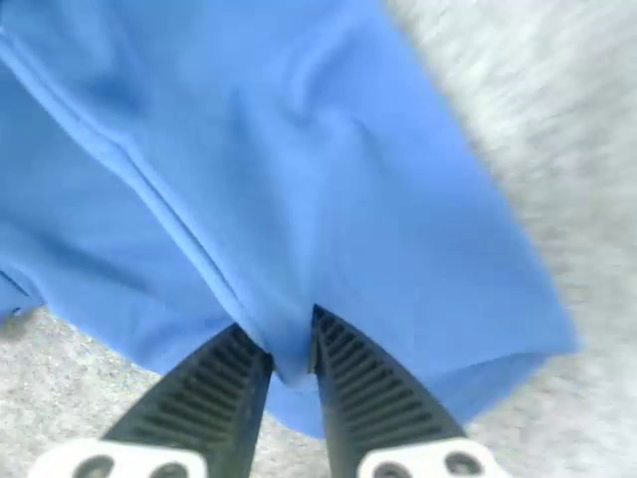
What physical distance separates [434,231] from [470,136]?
0.126ft

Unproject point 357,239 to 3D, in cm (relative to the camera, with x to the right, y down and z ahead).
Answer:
(1.1, 0.0, 17.1)

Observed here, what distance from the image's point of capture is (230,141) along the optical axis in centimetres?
15.0

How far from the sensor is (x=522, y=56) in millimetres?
163

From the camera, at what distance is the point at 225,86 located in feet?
0.49

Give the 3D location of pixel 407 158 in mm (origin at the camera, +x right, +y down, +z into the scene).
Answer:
(29, -30, 165)

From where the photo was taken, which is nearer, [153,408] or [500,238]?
[153,408]

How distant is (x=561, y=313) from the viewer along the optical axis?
0.20 meters

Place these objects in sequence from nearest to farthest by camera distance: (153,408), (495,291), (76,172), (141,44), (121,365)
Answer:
(153,408)
(141,44)
(76,172)
(495,291)
(121,365)

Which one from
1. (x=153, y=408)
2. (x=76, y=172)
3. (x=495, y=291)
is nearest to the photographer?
(x=153, y=408)

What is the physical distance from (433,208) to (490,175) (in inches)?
1.08

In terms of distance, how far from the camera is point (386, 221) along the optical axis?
171 millimetres

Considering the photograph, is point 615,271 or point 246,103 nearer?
point 246,103

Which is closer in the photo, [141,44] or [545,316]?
[141,44]

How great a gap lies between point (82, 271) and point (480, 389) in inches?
6.74

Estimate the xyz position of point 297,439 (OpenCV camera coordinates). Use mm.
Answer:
(-16, 104, 233)

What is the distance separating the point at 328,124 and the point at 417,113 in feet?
0.10

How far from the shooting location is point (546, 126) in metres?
0.17

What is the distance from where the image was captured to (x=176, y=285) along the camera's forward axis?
0.583 ft

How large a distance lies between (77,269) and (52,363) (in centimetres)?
7.1

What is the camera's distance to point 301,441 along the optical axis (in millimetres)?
234

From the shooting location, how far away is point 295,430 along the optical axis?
0.759 ft

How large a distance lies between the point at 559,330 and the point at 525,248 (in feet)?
0.14
